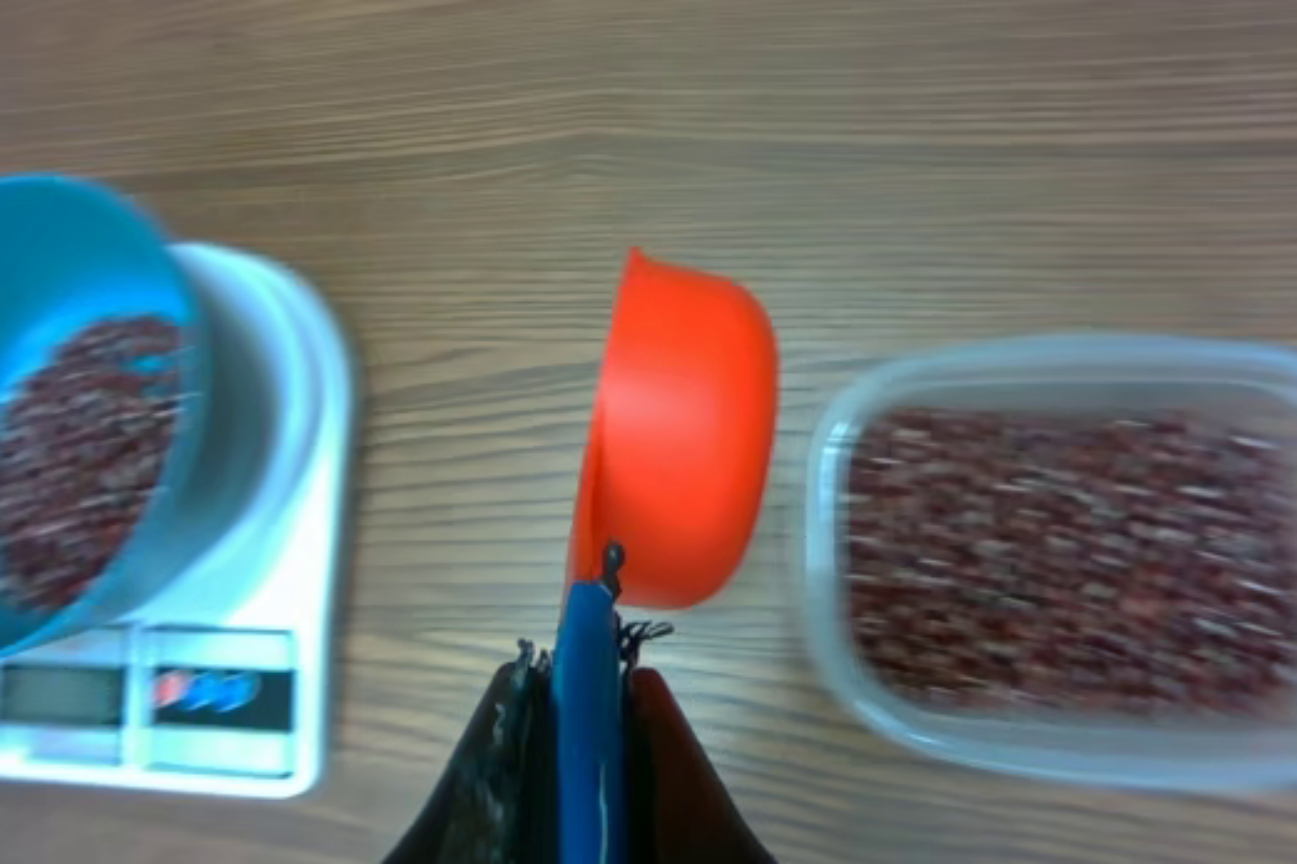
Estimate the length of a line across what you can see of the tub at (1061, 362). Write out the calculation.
Real size ≈ 12.1 cm
Edge pixels: (1104, 337), (1104, 783)
Apparent size = 783 − 337 = 446 px
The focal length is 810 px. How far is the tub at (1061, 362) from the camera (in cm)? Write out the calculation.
Distance from the camera = focal length × real size ÷ apparent size = 810 × 12.1 ÷ 446 = 22.0 cm
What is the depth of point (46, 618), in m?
0.28
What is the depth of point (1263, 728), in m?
0.22
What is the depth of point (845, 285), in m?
0.32
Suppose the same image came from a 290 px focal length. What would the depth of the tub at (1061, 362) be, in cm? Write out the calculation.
Distance from the camera = focal length × real size ÷ apparent size = 290 × 12.1 ÷ 446 = 7.9 cm
